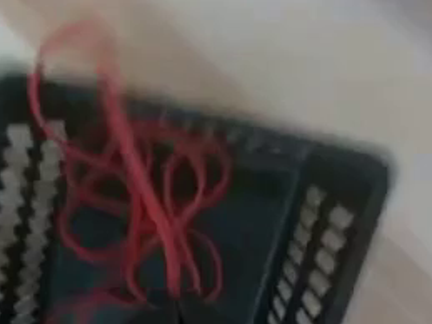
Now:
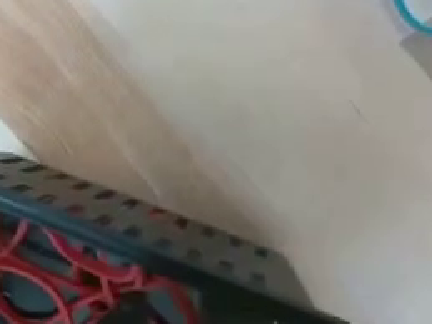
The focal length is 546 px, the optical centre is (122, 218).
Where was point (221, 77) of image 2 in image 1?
[244, 26]
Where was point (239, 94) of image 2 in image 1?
[258, 37]
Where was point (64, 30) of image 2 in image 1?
[121, 5]
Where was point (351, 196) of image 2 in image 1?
[347, 102]
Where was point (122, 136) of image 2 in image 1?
[171, 81]
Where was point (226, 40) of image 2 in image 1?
out of view
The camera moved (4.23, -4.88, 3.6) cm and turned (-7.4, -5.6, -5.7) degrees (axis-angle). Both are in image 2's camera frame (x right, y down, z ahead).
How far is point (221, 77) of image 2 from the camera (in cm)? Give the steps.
In image 1: (244, 26)
Lens distortion: small
Without the rotation = (244, 26) rotated by (7.4, 5.6, 5.7) degrees = (334, -47)
Disparity in y = -47 - 77 = -124 px
Pixels from centre = -47 - 218 = -265 px
Depth = (focal length * move down - pixels from centre * move ahead) / disparity = (546 * (-4.88) - (-265) * 3.6) / (-124) = (-2664.48 - (-954)) / (-124) = -1710.48 / (-124) = 13.8 cm
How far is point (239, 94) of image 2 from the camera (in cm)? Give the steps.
In image 1: (258, 37)
Lens distortion: small
Without the rotation = (258, 37) rotated by (7.4, 5.6, 5.7) degrees = (348, -34)
Disparity in y = -34 - 94 = -128 px
Pixels from centre = -34 - 218 = -252 px
Depth = (focal length * move down - pixels from centre * move ahead) / disparity = (546 * (-4.88) - (-252) * 3.6) / (-128) = (-2664.48 - (-907.2)) / (-128) = -1757.28 / (-128) = 13.7 cm
